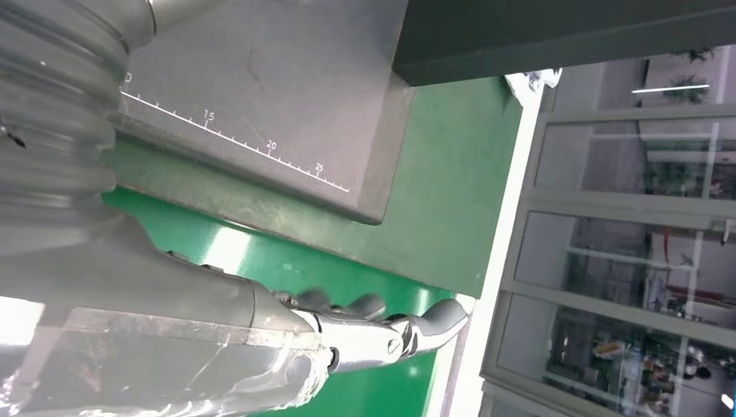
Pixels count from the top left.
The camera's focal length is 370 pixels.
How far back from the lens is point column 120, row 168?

It's about 8.9 in away.

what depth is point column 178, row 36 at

Point column 178, row 36 sits about 8.3 in away.

